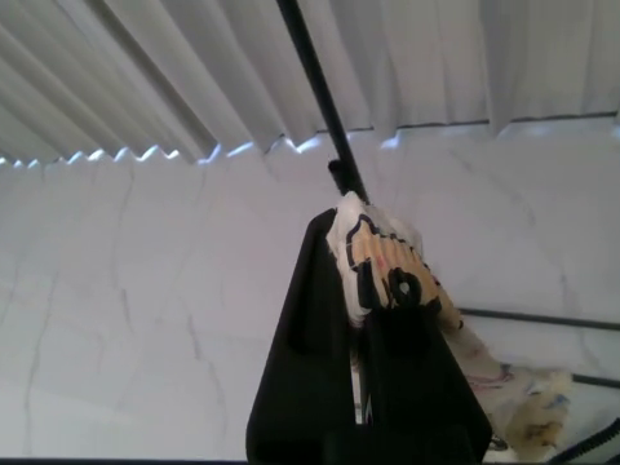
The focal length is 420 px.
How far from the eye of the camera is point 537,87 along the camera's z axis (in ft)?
4.54

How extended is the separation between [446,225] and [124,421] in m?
1.28

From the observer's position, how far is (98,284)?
183.2 centimetres

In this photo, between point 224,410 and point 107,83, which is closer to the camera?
point 224,410

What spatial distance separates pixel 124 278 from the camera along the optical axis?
179.8 cm

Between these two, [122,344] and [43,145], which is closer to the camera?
[122,344]

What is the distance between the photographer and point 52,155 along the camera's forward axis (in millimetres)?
2503

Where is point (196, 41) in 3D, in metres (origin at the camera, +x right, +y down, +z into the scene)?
(-0.401, -0.678, 1.484)

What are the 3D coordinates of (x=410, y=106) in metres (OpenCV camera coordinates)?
(0.382, -0.478, 1.597)

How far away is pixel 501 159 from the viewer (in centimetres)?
145.0

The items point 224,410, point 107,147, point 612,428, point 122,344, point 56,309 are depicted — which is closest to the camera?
point 612,428

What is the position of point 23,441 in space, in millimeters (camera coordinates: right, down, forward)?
(-1057, 772, 1514)

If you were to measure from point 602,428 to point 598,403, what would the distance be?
0.177ft

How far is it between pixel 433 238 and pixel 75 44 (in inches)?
61.81

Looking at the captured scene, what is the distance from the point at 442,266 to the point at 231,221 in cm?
87.4

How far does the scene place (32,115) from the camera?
7.073 ft

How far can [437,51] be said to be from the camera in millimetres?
1361

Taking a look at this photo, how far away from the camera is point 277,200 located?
1.73 meters

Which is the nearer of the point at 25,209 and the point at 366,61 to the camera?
the point at 366,61

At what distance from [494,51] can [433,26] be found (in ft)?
0.65

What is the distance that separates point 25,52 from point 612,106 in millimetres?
2242

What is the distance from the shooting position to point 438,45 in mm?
1342

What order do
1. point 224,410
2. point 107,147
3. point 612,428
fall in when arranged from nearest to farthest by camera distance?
point 612,428, point 224,410, point 107,147
